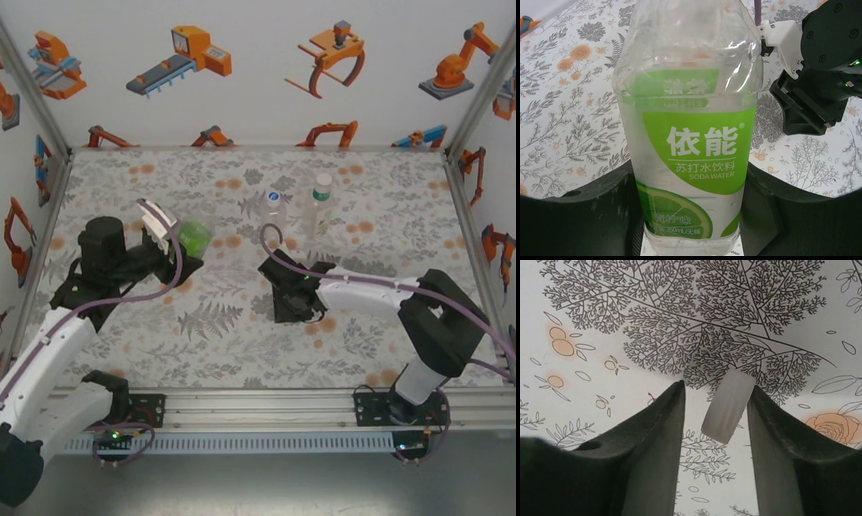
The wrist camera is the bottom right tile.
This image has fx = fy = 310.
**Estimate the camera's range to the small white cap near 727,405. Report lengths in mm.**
about 132 millimeters

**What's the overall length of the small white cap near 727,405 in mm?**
about 33 millimeters

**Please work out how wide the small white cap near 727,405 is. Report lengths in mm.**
about 14 millimeters

